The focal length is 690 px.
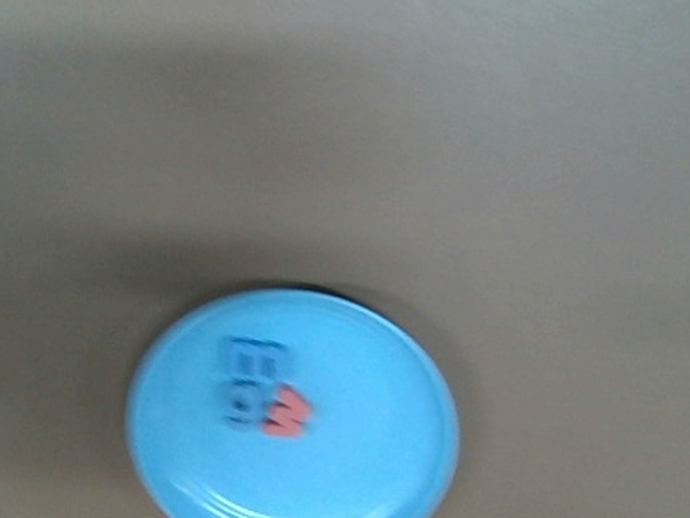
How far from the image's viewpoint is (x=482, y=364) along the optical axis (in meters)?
0.416

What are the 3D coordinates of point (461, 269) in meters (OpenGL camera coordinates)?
(0.066, -0.007, -0.398)

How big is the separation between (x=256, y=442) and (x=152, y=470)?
6.8cm

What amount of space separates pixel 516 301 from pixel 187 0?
24.3 cm

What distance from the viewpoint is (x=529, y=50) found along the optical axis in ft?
1.187

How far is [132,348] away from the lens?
16.50 inches

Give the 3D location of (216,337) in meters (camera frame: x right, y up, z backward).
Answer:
(-0.077, -0.047, -0.407)

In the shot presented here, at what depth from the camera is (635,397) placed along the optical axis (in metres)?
0.421

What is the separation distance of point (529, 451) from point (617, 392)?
0.065 m

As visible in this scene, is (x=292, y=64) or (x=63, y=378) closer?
(x=292, y=64)

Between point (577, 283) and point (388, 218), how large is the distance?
11.5 cm

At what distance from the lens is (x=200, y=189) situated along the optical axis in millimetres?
388

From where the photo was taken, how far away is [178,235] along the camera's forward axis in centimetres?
39.6

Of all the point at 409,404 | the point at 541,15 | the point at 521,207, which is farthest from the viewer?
the point at 409,404

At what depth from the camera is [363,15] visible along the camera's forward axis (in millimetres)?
358

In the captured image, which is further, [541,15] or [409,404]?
[409,404]

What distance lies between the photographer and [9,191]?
390 millimetres

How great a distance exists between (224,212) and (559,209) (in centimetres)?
18.6

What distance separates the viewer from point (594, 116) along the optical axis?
37.1cm

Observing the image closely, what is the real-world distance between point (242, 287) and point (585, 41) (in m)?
0.226

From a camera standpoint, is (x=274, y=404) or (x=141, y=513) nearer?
(x=274, y=404)

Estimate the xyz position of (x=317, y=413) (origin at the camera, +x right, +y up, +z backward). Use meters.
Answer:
(-0.017, -0.097, -0.426)

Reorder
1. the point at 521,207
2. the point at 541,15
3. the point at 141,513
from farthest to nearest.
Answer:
the point at 141,513, the point at 521,207, the point at 541,15
